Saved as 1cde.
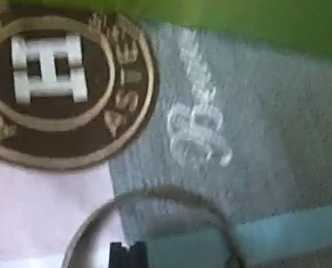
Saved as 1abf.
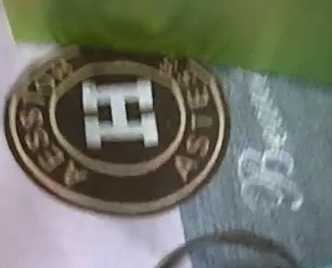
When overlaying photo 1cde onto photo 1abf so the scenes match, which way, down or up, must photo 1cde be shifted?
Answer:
Down.
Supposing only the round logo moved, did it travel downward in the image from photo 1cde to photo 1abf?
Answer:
Yes.
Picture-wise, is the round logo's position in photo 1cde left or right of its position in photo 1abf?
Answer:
Left.
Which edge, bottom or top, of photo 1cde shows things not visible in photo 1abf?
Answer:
Bottom.
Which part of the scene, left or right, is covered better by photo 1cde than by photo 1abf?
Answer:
Right.
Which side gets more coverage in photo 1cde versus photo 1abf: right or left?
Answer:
Right.
